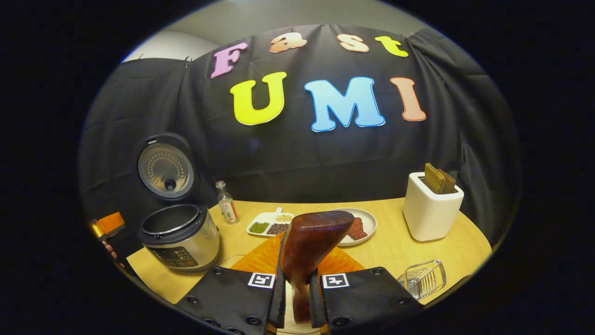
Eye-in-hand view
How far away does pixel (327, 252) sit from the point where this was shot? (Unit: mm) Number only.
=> 64
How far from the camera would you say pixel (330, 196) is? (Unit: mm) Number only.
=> 691
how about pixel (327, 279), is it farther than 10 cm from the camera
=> No.
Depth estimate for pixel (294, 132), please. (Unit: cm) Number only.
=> 65.7
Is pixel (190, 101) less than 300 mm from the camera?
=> No.
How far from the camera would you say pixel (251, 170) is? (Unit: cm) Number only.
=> 72.4
